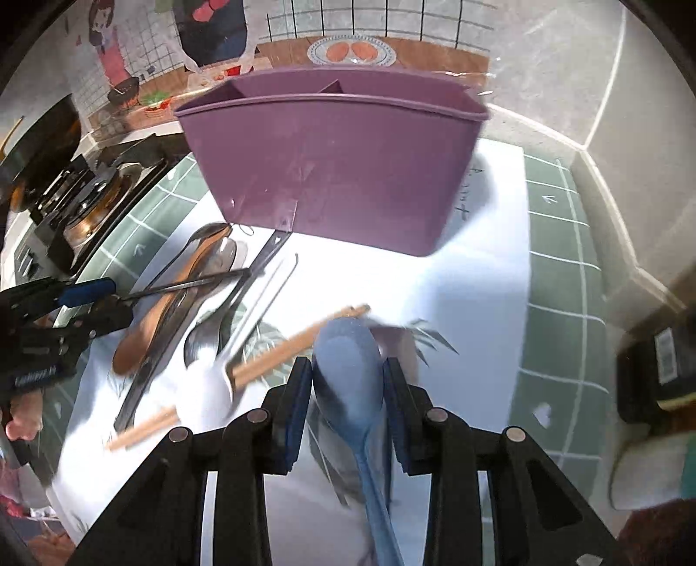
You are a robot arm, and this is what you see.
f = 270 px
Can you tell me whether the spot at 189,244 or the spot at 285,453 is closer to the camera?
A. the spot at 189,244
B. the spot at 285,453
B
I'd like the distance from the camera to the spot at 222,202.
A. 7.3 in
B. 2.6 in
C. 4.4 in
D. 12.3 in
A
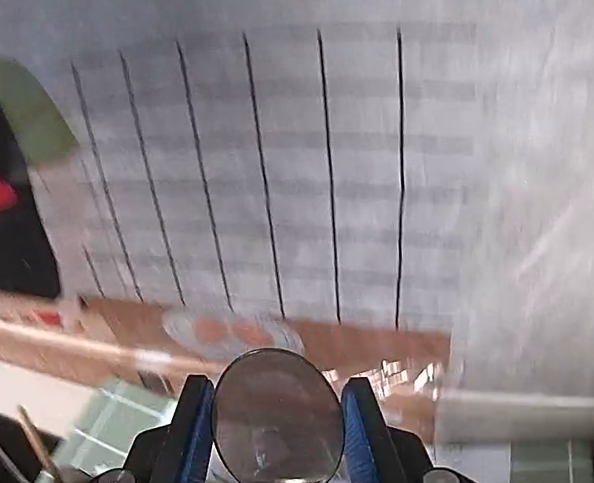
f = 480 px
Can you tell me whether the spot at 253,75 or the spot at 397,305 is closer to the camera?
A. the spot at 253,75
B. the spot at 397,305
A
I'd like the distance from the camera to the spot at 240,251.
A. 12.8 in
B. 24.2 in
A
